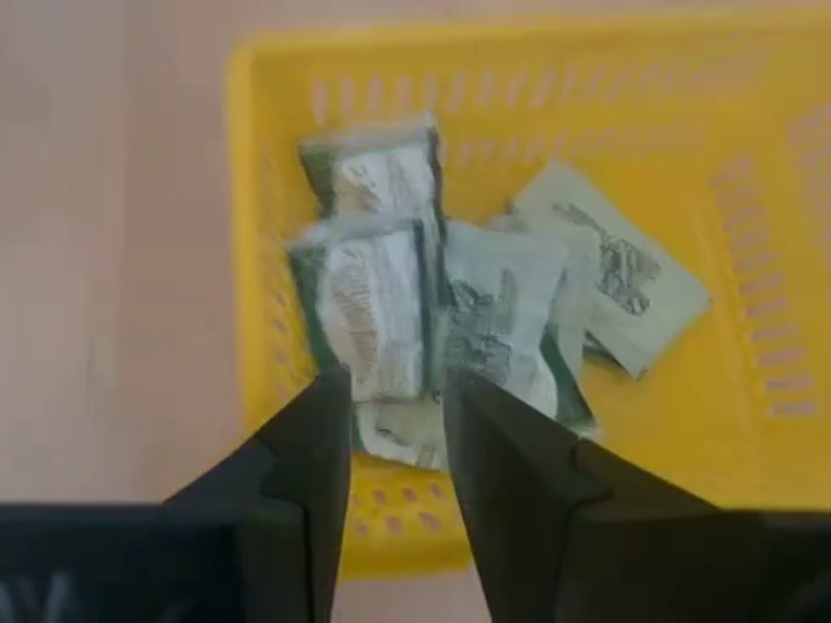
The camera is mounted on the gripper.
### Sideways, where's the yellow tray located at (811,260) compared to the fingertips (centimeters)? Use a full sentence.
Laterally, the yellow tray located at (811,260) lies away from the gripper tips by 11.1 cm right.

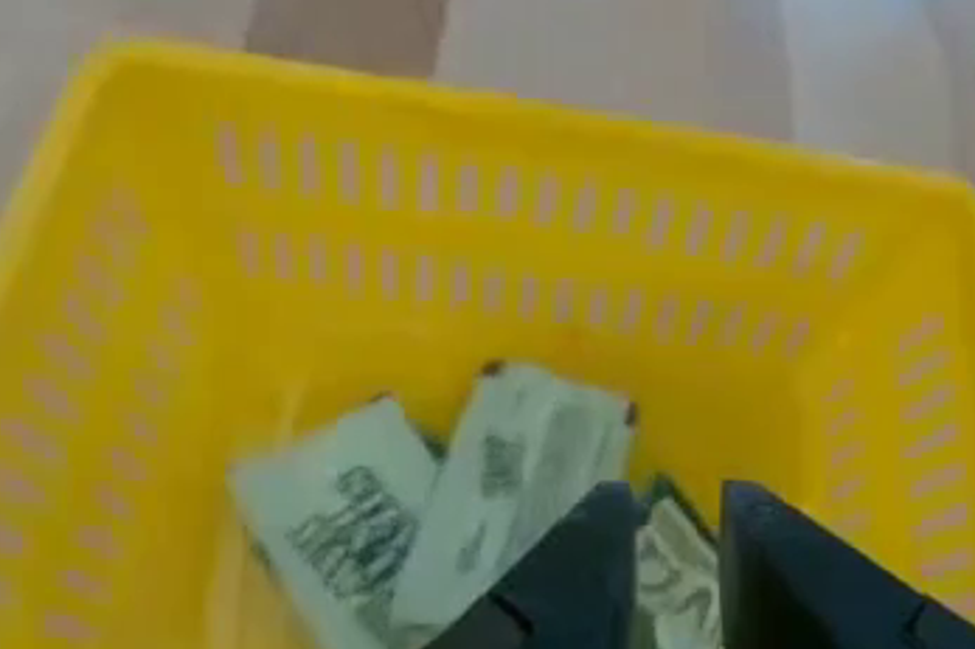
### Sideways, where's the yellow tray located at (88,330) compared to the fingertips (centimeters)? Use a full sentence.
Laterally, the yellow tray located at (88,330) lies away from the gripper tips by 8.6 cm left.

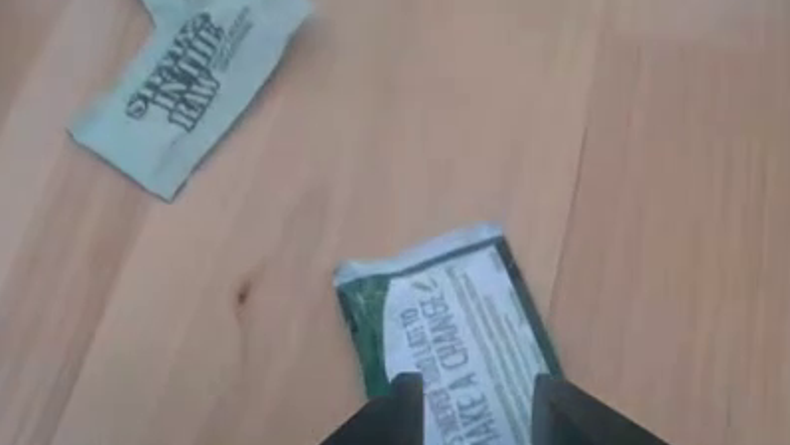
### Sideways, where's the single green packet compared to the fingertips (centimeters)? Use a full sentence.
Laterally, the single green packet lies away from the gripper tips by 0.5 cm left.

